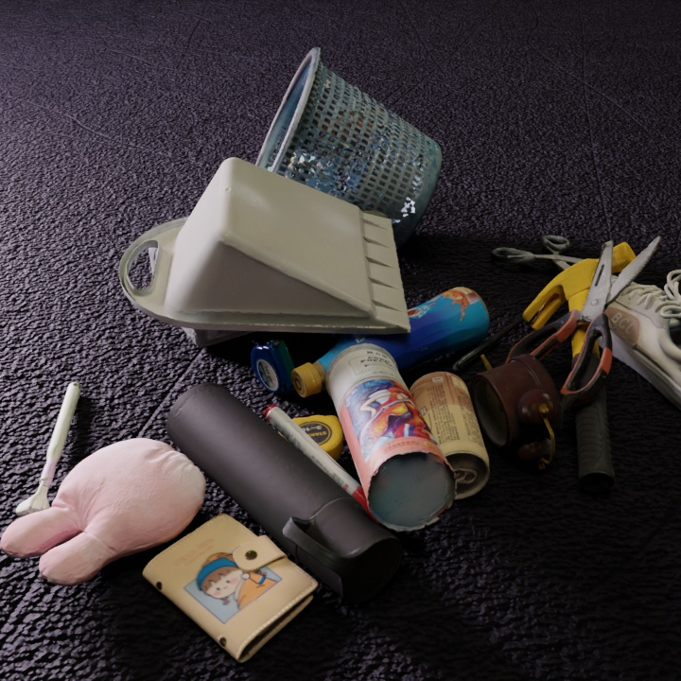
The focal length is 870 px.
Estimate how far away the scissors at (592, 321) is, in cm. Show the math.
Edges: (624, 245), (562, 404)
True size parallel to the image plane: about 16.8 cm
Apparent size = sqrt((624 - 562)^2 + (404 - 245)^2) = 171 px
Depth = focal length * true size / apparent size = 870 * 16.8 / 171 = 85.5 cm
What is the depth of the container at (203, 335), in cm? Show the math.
Edges: (148, 248), (240, 336)
True size parallel to the image plane: about 14.1 cm
Apparent size = sqrt((240 - 148)^2 + (336 - 248)^2) = 127 px
Depth = focal length * true size / apparent size = 870 * 14.1 / 127 = 96.6 cm
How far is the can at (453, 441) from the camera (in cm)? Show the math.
Edges: (431, 372), (480, 490)
True size parallel to the image plane: about 11.4 cm
Apparent size = sqrt((480 - 431)^2 + (490 - 372)^2) = 128 px
Depth = focal length * true size / apparent size = 870 * 11.4 / 128 = 77.5 cm
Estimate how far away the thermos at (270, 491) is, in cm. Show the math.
Edges: (178, 398), (385, 585)
True size parallel to the image plane: about 22.6 cm
Apparent size = sqrt((385 - 178)^2 + (585 - 398)^2) = 279 px
Depth = focal length * true size / apparent size = 870 * 22.6 / 279 = 70.5 cm
